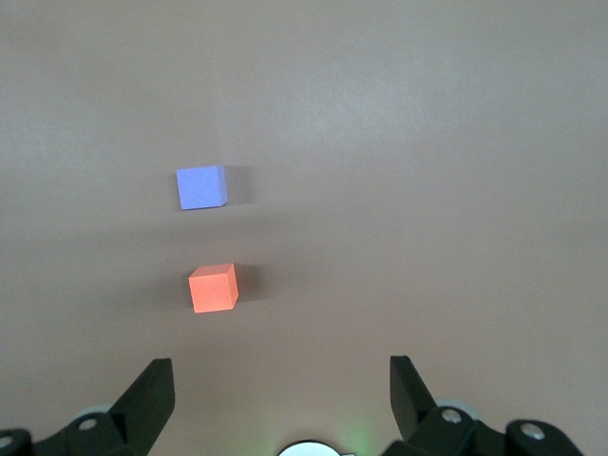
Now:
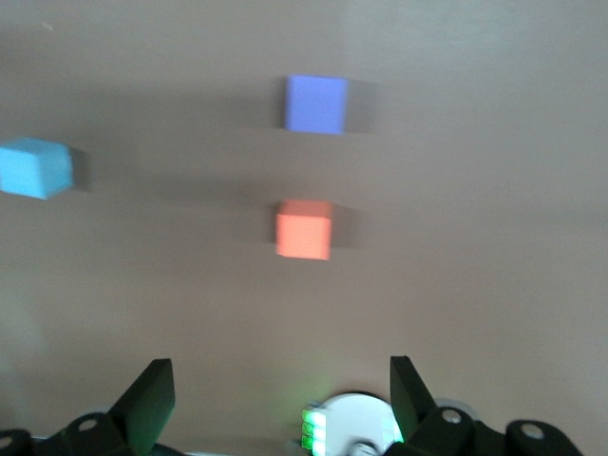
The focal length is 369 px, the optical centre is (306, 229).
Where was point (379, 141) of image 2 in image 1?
[262, 206]
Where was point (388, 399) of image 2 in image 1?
[333, 443]
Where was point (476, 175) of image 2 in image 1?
[343, 219]
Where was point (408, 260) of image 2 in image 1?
[311, 300]
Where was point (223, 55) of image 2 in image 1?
[131, 164]
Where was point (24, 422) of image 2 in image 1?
out of view
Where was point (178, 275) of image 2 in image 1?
[117, 353]
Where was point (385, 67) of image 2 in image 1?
[252, 153]
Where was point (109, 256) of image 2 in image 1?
[52, 347]
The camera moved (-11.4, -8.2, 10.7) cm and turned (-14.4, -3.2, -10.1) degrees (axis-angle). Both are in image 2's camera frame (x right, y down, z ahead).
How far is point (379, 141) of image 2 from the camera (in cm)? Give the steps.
Same point in image 1: (262, 206)
Lens distortion: small
Without the rotation = (262, 206) rotated by (14.4, 3.2, 10.1) degrees = (294, 104)
Parallax in x = 294 - 379 = -85 px
Pixels from centre = 294 - 306 = -12 px
Depth = (focal length * move right - pixels from centre * move ahead) / parallax = (369 * (-11.4) - (-12) * 10.7) / (-85) = (-4206.6 - (-128.4)) / (-85) = -4078.2 / (-85) = 48.0 cm
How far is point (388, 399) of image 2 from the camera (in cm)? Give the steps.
Same point in image 1: (333, 443)
Lens distortion: small
Without the rotation = (333, 443) rotated by (14.4, 3.2, 10.1) degrees = (323, 337)
Parallax in x = 323 - 388 = -65 px
Pixels from centre = 323 - 306 = 17 px
Depth = (focal length * move right - pixels from centre * move ahead) / parallax = (369 * (-11.4) - 17 * 10.7) / (-65) = (-4206.6 - 181.9) / (-65) = -4388.5 / (-65) = 67.5 cm
